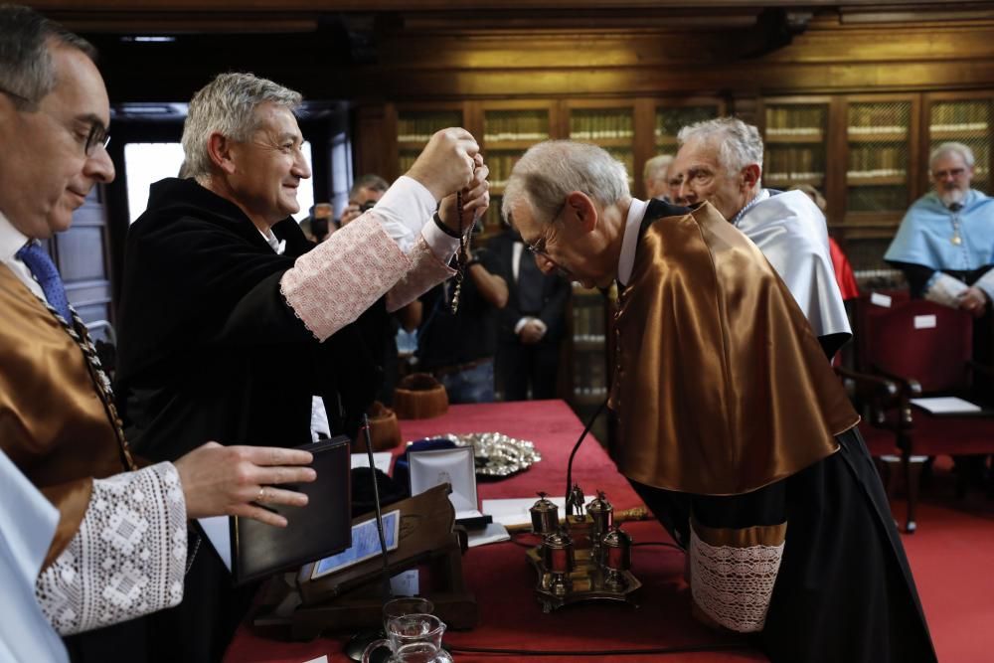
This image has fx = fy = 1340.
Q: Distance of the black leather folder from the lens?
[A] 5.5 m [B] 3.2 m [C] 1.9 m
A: C
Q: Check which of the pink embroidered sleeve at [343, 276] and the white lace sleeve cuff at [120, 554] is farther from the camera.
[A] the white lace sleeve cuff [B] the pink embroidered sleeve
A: B
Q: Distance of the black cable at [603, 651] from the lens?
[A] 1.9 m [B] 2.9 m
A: A
